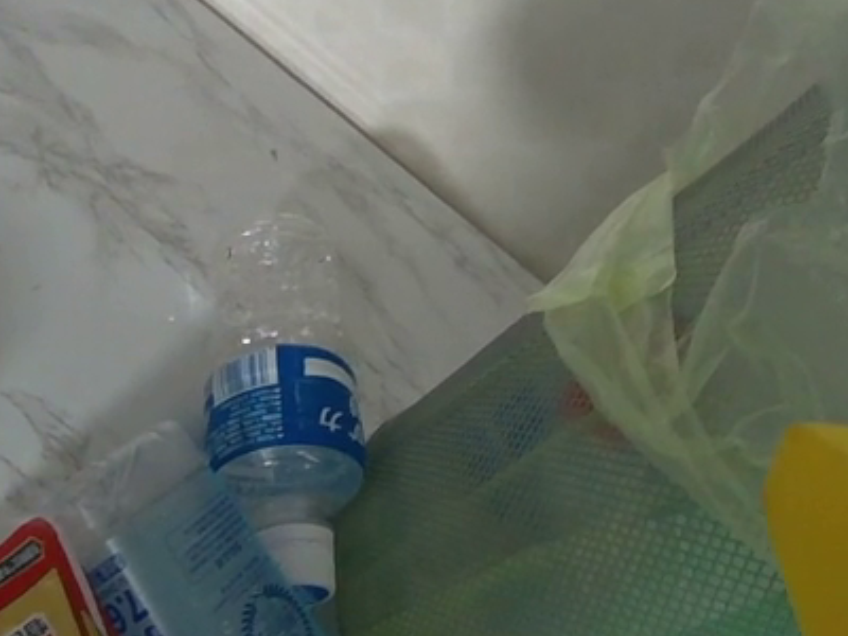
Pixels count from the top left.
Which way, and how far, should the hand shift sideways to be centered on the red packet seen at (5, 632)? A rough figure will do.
left 9 cm
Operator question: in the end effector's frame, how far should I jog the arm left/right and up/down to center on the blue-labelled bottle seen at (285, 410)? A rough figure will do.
left 2 cm, then down 15 cm
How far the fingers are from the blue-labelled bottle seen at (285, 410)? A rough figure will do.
22 cm
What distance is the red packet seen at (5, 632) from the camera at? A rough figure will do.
21 cm
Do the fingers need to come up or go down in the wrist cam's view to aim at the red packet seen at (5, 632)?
down
